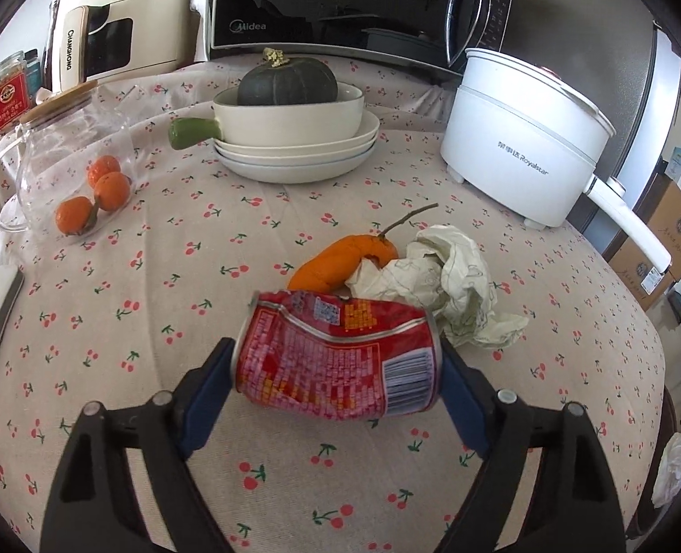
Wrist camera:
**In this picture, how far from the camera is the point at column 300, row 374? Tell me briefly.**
Maybe 9.5 centimetres.

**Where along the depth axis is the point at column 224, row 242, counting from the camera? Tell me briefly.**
18.0 centimetres from the camera.

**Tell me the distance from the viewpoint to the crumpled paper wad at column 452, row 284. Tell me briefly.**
Estimated at 12.4 centimetres.

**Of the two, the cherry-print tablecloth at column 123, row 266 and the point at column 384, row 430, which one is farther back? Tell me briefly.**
Looks like the cherry-print tablecloth at column 123, row 266.

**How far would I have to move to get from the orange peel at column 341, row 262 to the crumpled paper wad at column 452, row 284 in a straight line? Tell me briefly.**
Around 6.4 centimetres, point to point.

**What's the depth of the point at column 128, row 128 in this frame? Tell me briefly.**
Roughly 20.7 centimetres from the viewpoint.

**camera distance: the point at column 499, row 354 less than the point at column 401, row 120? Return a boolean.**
True

